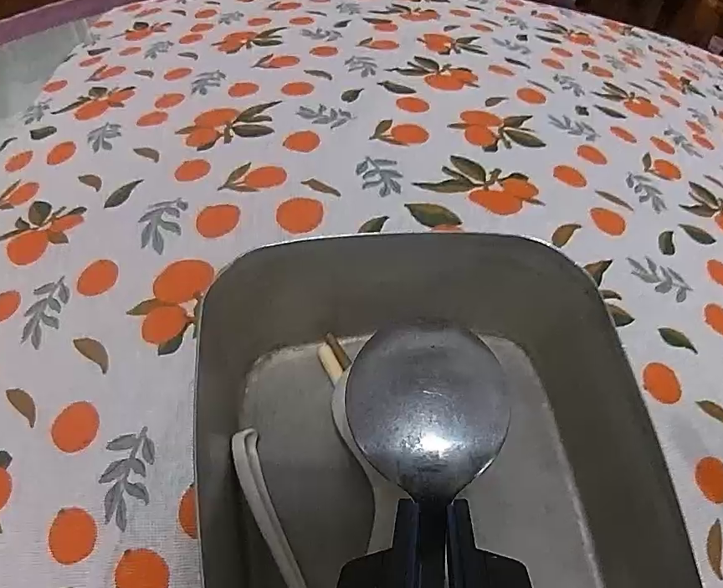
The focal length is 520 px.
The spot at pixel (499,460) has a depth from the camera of 16.8 cm.
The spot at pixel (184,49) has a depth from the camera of 37.8 cm.
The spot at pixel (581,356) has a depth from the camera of 16.2 cm.
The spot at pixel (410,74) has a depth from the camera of 35.1 cm.
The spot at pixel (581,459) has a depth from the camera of 16.1 cm.
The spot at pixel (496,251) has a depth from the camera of 16.8 cm.
